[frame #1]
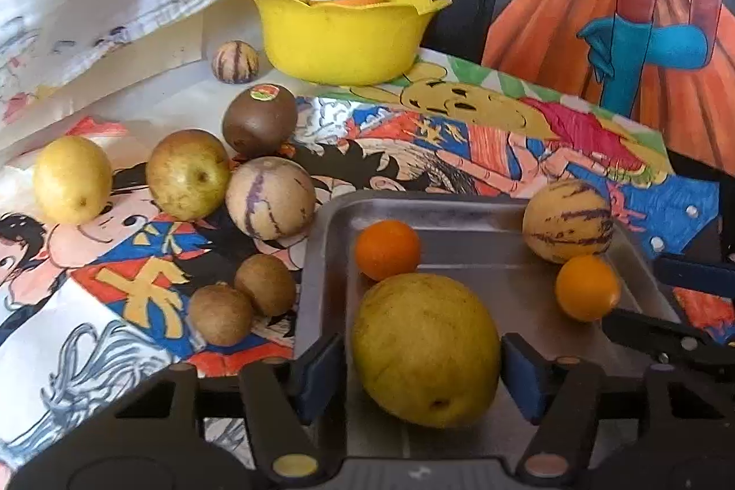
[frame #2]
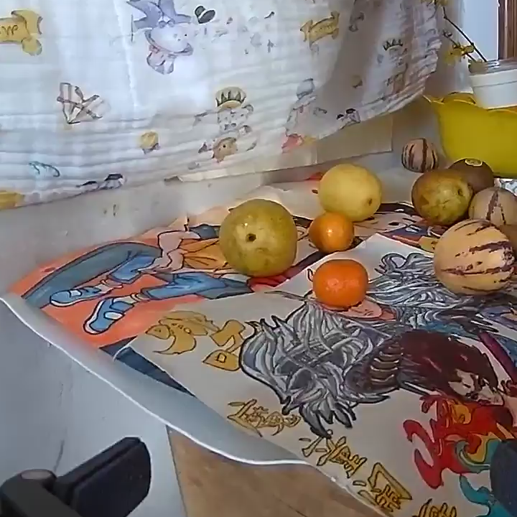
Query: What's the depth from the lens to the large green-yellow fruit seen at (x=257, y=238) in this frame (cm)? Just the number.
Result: 33.7
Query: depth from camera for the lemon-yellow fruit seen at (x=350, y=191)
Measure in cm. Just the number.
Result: 46.5
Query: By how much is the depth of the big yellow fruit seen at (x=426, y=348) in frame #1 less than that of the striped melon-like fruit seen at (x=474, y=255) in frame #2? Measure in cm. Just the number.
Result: 20.3
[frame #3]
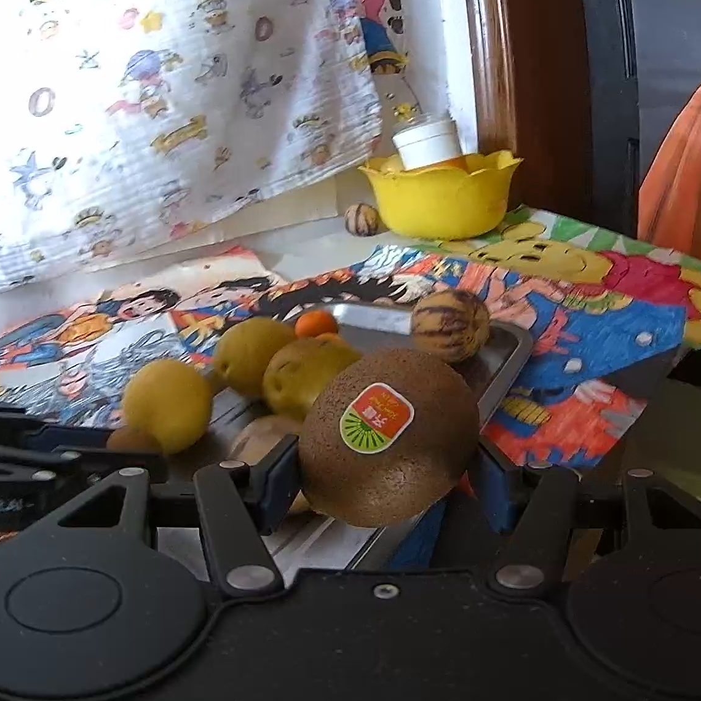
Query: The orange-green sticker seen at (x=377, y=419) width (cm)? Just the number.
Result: 1.9
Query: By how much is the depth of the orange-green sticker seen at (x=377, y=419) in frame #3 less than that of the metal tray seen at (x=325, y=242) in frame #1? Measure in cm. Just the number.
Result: 10.3
